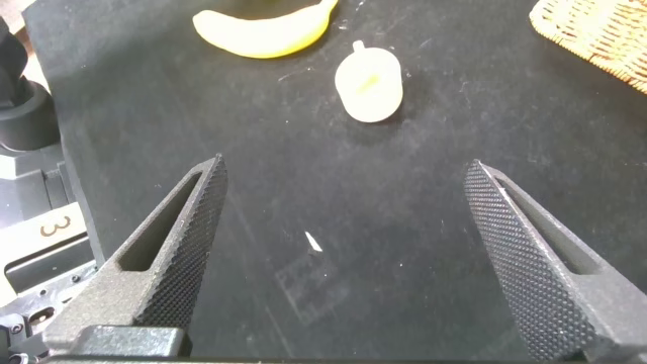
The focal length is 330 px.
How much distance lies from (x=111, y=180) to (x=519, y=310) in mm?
420

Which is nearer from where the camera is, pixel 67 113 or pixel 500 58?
pixel 500 58

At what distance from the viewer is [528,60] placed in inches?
10.94

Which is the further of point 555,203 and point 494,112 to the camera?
point 494,112

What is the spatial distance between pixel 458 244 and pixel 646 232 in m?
0.12

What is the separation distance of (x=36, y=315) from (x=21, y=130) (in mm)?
256

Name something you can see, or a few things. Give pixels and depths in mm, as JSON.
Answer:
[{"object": "cup", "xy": [369, 86], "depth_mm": 278}]

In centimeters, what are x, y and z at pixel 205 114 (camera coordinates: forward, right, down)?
(37.1, -13.1, -8.0)

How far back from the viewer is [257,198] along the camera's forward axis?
312 mm

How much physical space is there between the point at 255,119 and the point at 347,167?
0.12 metres

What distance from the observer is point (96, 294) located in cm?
7.6

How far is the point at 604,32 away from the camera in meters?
0.24

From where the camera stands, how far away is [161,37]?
1.465 feet

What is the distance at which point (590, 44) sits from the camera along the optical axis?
254 mm

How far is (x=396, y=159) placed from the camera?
0.28 meters

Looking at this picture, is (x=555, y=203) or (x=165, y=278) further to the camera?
(x=555, y=203)

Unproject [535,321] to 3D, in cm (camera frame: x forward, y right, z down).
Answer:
(8.7, 5.7, 3.6)

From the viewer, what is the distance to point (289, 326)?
26.2 cm
